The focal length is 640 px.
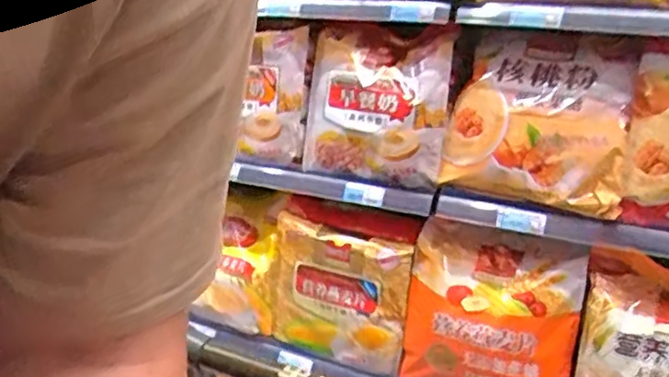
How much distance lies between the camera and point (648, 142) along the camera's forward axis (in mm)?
1073

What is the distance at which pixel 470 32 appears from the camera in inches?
49.21

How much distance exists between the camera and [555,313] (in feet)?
3.68

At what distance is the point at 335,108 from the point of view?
128.1cm

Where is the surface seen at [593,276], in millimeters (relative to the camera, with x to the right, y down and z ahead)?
(446, 151, 1101)

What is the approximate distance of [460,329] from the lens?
1.19 meters

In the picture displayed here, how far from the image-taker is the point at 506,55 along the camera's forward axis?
1.16 metres

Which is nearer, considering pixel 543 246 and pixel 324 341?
pixel 543 246

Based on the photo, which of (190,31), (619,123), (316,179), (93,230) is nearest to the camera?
(190,31)

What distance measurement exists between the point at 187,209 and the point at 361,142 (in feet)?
3.10

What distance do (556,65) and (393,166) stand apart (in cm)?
34.3

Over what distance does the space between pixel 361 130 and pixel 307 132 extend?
0.421 ft

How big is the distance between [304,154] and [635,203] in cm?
62.9

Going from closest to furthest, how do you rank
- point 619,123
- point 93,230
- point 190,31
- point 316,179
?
point 190,31 → point 93,230 → point 619,123 → point 316,179

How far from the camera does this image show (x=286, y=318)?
1383 mm

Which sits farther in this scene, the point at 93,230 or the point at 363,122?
the point at 363,122

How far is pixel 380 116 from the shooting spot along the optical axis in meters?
1.22

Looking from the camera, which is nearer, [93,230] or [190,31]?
[190,31]

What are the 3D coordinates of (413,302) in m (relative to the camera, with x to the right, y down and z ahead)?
(0.156, 0.225, 1.255)

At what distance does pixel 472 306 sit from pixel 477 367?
0.11m

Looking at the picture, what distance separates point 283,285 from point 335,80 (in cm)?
45.3

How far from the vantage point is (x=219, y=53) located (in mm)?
279

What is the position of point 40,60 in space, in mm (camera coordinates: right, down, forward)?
(-109, -48, 238)
